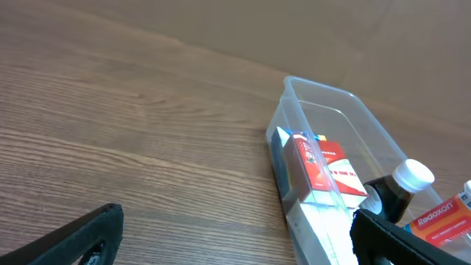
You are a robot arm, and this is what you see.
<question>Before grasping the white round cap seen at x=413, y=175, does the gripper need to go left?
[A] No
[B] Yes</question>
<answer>[A] No</answer>
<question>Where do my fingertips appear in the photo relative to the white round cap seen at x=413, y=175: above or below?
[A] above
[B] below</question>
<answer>[B] below</answer>
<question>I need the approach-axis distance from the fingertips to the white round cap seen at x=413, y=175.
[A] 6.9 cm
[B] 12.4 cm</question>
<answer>[B] 12.4 cm</answer>
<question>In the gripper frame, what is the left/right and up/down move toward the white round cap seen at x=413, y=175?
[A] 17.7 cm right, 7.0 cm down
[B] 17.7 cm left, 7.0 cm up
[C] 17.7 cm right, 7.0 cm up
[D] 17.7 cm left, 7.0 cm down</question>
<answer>[A] 17.7 cm right, 7.0 cm down</answer>
